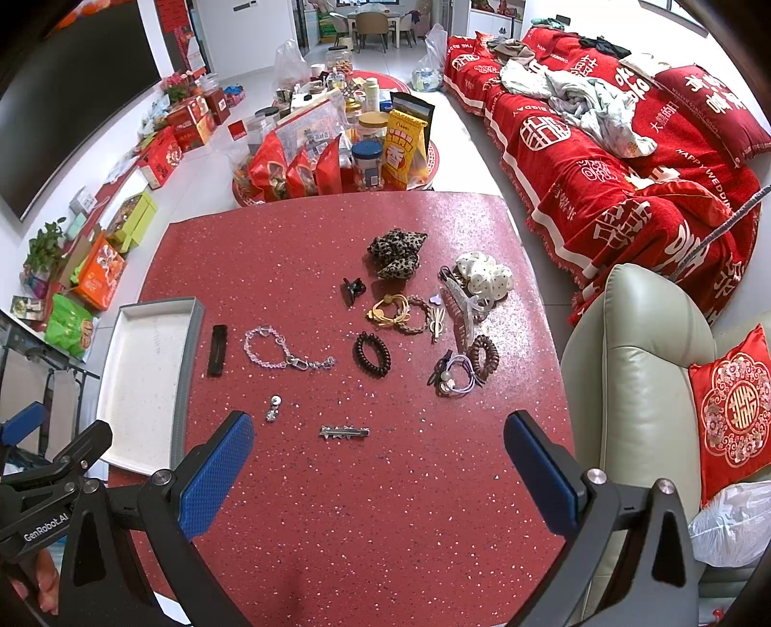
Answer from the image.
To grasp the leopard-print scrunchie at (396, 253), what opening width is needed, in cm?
~8.3 cm
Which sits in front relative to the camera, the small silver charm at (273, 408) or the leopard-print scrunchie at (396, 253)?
The small silver charm
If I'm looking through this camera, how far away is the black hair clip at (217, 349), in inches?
~15.9 in
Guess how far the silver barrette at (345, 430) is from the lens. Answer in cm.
~35.0 cm
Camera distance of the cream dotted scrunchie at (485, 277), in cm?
~41.7 cm
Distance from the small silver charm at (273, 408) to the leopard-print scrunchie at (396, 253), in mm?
~285 mm
